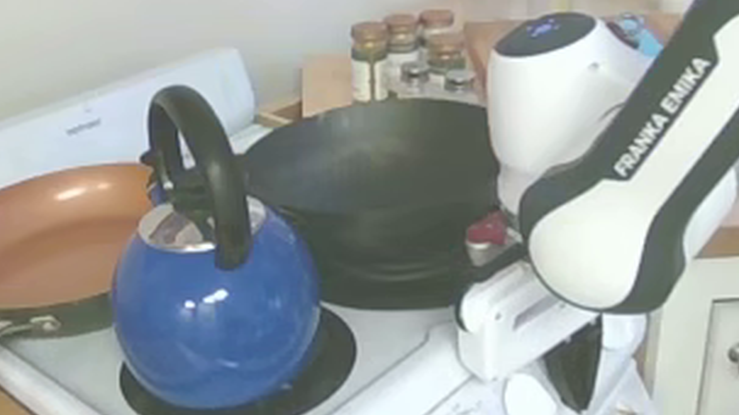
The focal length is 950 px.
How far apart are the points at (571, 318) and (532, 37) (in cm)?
23.5
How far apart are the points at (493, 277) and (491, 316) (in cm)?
2.8
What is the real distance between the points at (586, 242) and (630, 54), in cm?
14.6
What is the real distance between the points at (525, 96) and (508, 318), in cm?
17.2
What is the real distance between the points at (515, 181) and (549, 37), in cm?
10.9
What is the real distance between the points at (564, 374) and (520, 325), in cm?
9.9
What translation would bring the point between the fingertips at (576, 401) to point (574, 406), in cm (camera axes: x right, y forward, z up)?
-0.6, -1.3, 0.0
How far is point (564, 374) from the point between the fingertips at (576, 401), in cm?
5.2
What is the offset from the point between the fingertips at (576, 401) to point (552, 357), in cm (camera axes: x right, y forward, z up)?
-3.0, -3.5, 4.5
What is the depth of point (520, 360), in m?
0.715
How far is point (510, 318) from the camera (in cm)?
69.3
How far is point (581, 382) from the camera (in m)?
0.779
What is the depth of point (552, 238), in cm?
54.9
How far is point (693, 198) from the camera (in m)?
0.492
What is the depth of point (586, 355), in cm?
77.0
